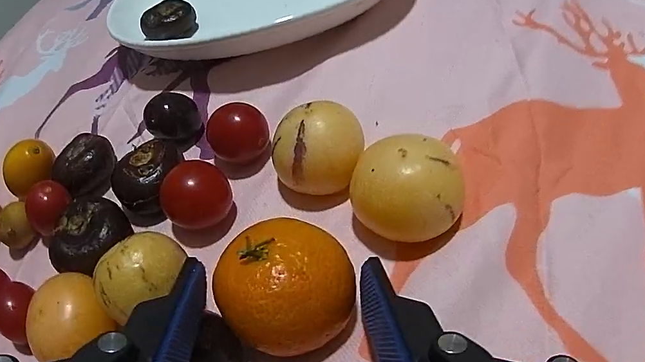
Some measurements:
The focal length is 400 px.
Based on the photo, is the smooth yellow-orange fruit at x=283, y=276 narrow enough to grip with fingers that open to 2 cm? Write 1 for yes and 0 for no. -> 0
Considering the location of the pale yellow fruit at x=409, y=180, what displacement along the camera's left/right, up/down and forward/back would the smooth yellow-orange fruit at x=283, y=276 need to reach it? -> right by 4.2 cm / up by 2.6 cm / forward by 2.0 cm
